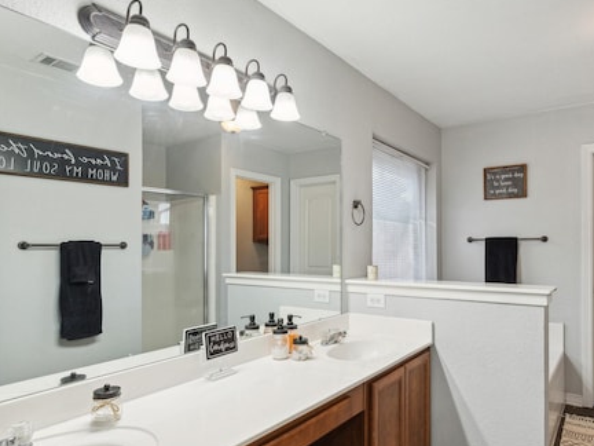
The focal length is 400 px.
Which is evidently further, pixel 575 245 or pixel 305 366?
pixel 575 245

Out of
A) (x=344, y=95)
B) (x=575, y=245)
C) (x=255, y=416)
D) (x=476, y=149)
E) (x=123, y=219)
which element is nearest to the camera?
(x=255, y=416)

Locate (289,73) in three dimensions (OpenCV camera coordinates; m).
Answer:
(-0.03, -0.77, 2.16)

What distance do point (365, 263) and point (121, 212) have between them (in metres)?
1.58

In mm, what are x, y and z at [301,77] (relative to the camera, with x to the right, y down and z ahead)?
(39, -779, 2222)

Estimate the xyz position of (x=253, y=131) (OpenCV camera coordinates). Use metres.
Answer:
(-0.19, -0.43, 1.97)

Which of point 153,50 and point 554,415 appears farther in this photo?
point 554,415

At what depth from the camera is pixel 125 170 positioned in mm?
1490

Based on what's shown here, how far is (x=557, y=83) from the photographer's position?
267 cm

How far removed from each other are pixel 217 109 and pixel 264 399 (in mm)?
1180

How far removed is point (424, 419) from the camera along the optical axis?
6.83 feet

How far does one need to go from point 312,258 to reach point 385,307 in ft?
1.72

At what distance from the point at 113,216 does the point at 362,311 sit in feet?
4.90

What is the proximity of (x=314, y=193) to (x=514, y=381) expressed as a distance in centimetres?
144

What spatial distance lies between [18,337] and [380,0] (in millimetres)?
1925

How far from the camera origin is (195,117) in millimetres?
1724

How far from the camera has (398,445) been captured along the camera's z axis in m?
1.83

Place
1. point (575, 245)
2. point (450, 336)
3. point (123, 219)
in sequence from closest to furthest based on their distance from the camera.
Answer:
point (123, 219) → point (450, 336) → point (575, 245)

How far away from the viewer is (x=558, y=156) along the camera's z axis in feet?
10.3

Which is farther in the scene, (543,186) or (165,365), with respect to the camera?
(543,186)

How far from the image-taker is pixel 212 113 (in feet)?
5.83

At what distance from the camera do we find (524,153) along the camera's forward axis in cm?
330

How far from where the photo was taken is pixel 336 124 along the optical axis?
2413 mm
